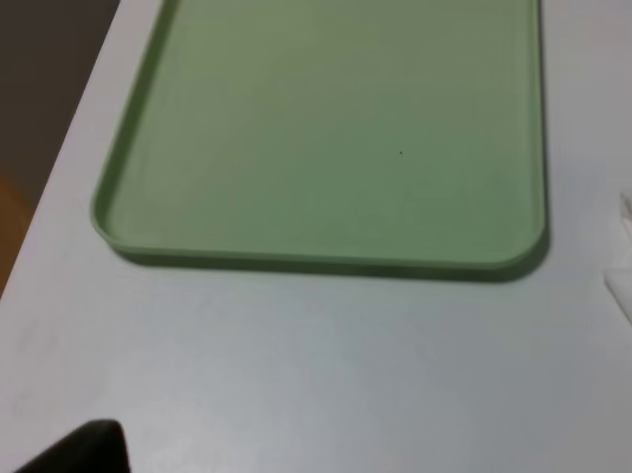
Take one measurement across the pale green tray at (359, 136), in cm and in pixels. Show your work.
Actual size ~ 25.7 cm
Edges: (116, 138), (542, 138)
Apparent size = 542 - 116 = 426 px
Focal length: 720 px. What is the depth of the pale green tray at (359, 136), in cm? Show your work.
Depth = focal length * actual size / apparent size = 720 * 25.7 / 426 = 43.4 cm
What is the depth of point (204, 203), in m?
0.417
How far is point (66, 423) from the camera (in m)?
0.340
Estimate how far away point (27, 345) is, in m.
0.368
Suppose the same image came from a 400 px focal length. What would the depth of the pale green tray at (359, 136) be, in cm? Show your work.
Depth = focal length * actual size / apparent size = 400 * 25.7 / 426 = 24.1 cm
